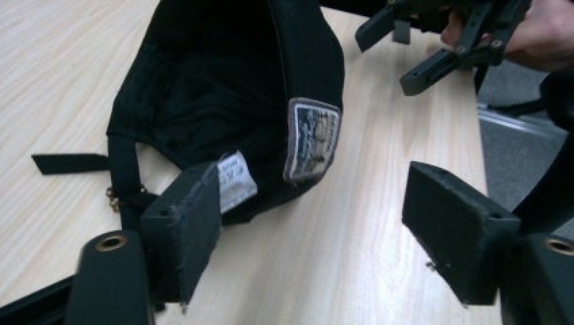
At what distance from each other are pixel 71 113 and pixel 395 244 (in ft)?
0.93

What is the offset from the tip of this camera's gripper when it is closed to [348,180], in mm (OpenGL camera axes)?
(39, -7, -119)

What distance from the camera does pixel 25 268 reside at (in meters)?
0.18

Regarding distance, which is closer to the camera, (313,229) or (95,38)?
(313,229)

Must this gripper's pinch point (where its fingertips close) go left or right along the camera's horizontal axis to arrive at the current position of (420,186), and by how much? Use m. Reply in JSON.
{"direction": "right", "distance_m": 0.033}

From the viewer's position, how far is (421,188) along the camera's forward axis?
3.68 inches

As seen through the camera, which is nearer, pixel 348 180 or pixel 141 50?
pixel 348 180

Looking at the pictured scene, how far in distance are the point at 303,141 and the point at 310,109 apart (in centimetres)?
1.4

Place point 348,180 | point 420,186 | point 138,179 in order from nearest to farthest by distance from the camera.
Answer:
point 420,186
point 138,179
point 348,180

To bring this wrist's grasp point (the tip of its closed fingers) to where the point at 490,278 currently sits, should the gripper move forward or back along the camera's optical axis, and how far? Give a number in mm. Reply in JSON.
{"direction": "back", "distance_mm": 43}

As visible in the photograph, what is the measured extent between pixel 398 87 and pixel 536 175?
118.0cm

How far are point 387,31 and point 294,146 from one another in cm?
24.2

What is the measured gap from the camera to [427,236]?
0.297ft

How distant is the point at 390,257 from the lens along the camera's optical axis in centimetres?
20.0

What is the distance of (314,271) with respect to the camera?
7.53 inches

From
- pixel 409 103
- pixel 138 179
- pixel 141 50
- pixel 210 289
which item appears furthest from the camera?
pixel 409 103

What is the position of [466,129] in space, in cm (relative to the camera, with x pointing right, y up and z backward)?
(17.0, 3.2, -27.6)

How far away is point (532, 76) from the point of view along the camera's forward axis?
1453mm

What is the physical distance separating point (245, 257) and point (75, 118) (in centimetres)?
18.9

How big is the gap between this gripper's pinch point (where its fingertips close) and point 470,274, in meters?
0.06

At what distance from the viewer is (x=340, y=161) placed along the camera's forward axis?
0.795 feet

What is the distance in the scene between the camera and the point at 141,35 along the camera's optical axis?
0.32 meters

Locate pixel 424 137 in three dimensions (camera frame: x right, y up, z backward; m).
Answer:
(0.124, 0.023, -0.266)

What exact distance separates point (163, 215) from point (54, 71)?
0.977 feet

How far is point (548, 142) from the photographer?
122.0 cm

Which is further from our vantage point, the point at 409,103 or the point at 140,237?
the point at 409,103

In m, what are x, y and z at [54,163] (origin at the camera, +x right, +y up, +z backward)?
(-0.174, 0.000, -0.218)
